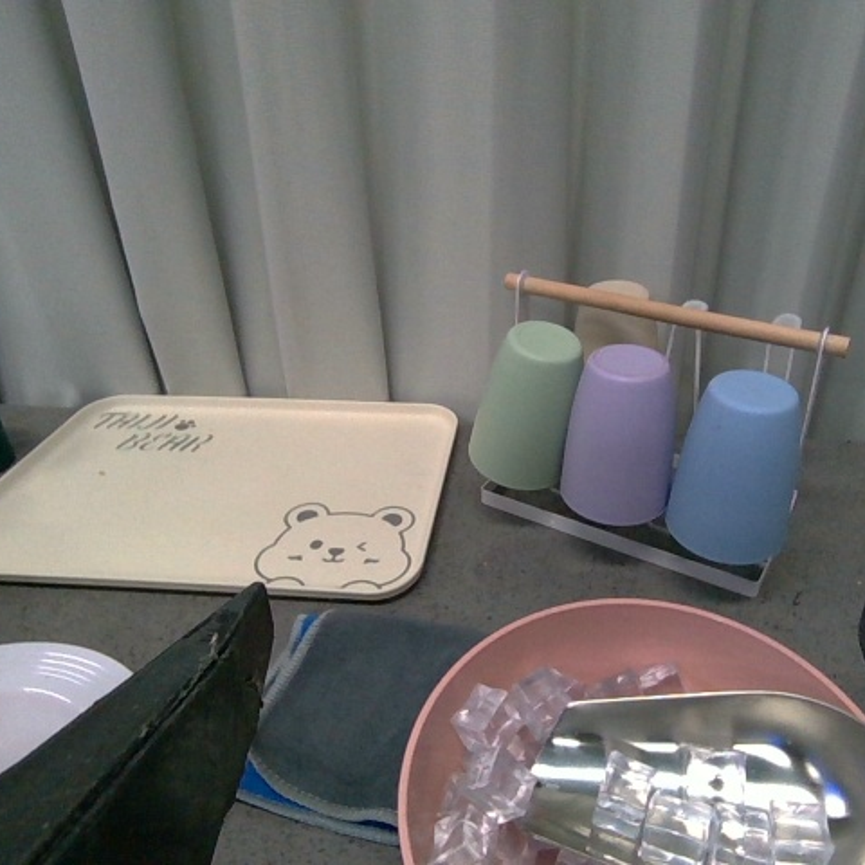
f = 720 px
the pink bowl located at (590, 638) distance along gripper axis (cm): 18.6
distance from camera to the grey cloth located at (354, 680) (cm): 42.3
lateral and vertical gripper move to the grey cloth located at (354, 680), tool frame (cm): 9.1 to the left; 26.4 down
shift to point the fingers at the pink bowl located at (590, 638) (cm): 4.0 to the right; 19.6 down
